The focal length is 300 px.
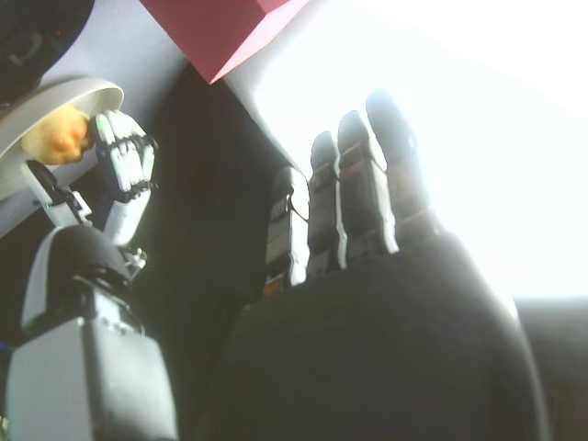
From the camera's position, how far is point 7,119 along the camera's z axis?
226mm
